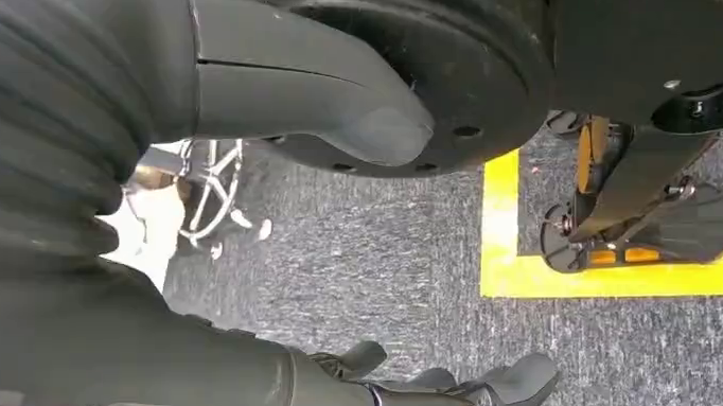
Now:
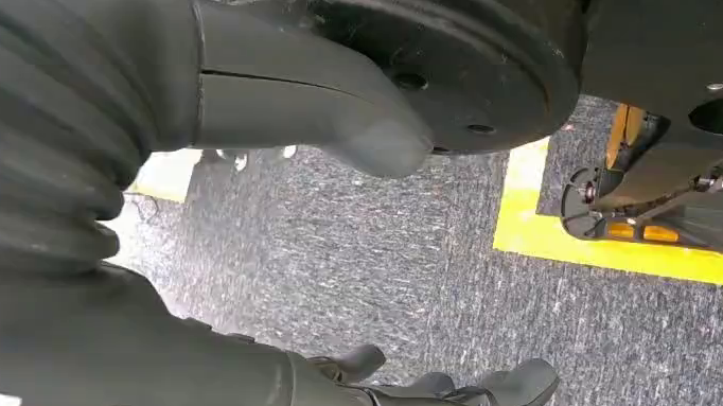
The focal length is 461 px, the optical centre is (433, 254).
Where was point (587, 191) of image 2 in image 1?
[564, 224]
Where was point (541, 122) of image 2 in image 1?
[522, 118]
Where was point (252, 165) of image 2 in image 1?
[228, 252]
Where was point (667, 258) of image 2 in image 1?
[652, 277]
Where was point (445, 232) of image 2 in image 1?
[431, 288]
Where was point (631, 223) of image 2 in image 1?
[611, 247]
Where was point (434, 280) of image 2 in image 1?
[426, 337]
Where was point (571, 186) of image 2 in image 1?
[547, 223]
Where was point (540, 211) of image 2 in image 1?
[521, 252]
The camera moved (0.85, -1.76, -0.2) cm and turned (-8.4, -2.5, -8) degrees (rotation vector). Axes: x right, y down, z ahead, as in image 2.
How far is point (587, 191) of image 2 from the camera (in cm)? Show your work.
In image 1: (564, 224)
Lens distortion: small
Corrected for the turn = (564, 224) rotated by (8.4, 2.5, 8) degrees = (596, 175)
Disparity in y = 175 - 191 = -16 px
Pixels from centre = 175 - 254 = -79 px
Depth = (focal length * move down - pixels from centre * move ahead) / disparity = (461 * (-1.76) - (-79) * (-0.2)) / (-16) = (-811.36 - 15.8) / (-16) = -827.16 / (-16) = 51.7 cm
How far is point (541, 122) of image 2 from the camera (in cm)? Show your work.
In image 1: (522, 118)
Lens distortion: small
Corrected for the turn = (522, 118) rotated by (8.4, 2.5, 8) degrees = (573, 55)
Disparity in y = 55 - 122 = -67 px
Pixels from centre = 55 - 254 = -199 px
Depth = (focal length * move down - pixels from centre * move ahead) / disparity = (461 * (-1.76) - (-199) * (-0.2)) / (-67) = (-811.36 - 39.8) / (-67) = -851.16 / (-67) = 12.7 cm
